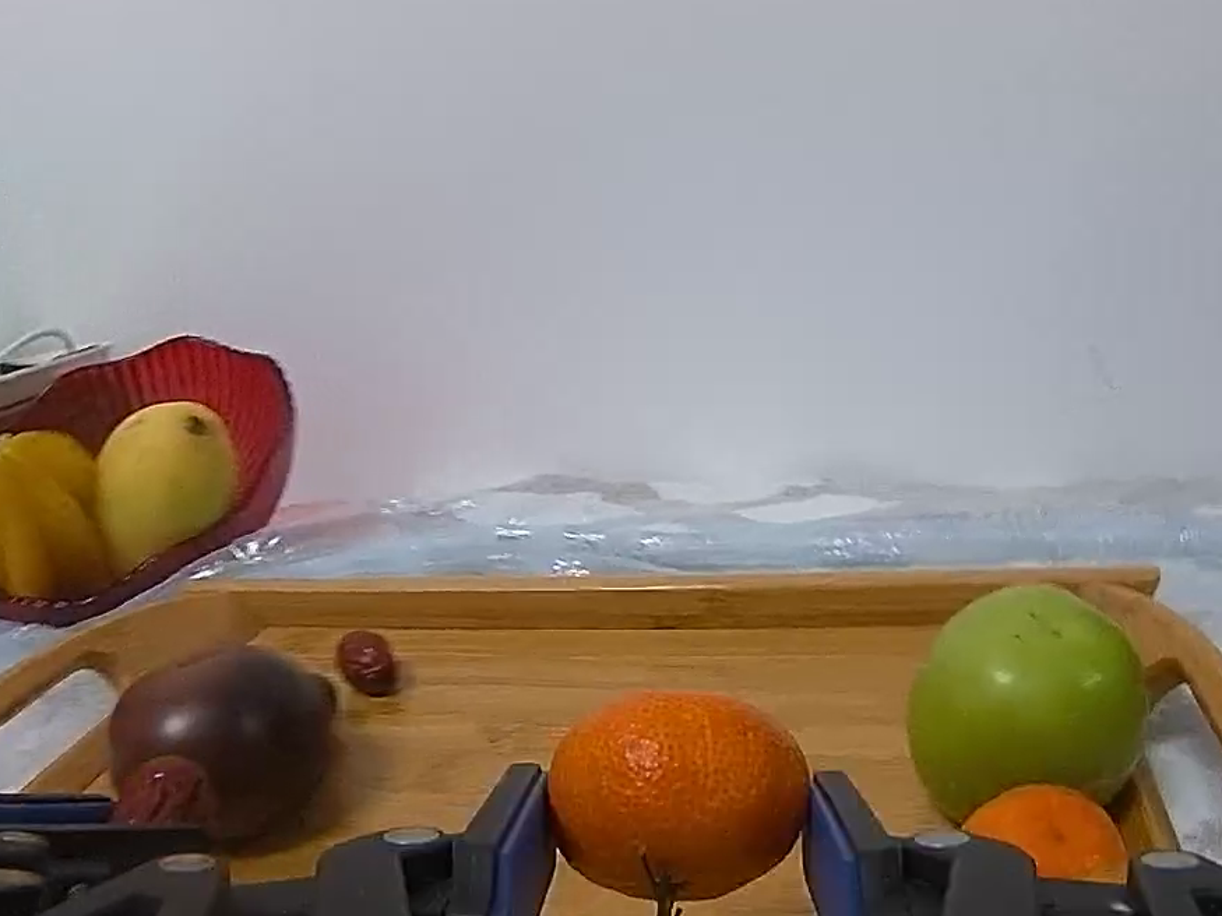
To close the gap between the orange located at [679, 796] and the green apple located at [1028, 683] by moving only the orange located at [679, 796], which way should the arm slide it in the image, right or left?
right
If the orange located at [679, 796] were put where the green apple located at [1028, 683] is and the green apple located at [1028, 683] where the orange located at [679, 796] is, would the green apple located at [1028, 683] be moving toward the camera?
yes
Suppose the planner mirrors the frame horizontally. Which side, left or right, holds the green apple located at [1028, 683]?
left
